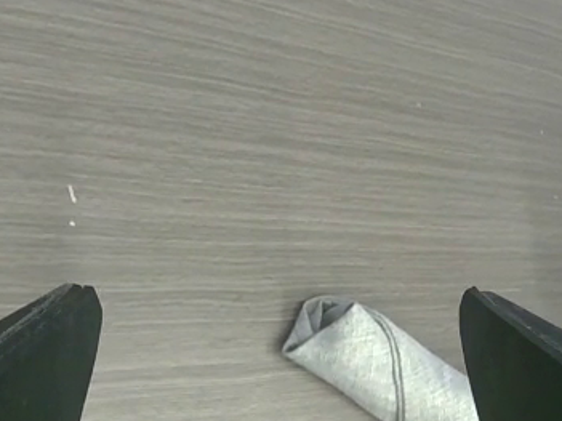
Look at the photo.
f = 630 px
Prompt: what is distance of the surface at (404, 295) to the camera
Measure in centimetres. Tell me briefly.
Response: The surface at (404, 295) appears at a camera distance of 47.3 cm.

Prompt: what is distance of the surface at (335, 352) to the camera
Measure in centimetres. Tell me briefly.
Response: The surface at (335, 352) appears at a camera distance of 39.3 cm.

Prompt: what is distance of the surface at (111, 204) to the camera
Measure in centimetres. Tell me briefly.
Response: The surface at (111, 204) appears at a camera distance of 37.9 cm.

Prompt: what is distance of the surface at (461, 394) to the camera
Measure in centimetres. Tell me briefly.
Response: The surface at (461, 394) appears at a camera distance of 42.5 cm.

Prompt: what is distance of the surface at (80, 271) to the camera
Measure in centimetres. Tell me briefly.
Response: The surface at (80, 271) appears at a camera distance of 36.2 cm.

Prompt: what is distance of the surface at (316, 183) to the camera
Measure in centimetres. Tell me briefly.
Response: The surface at (316, 183) appears at a camera distance of 45.6 cm.

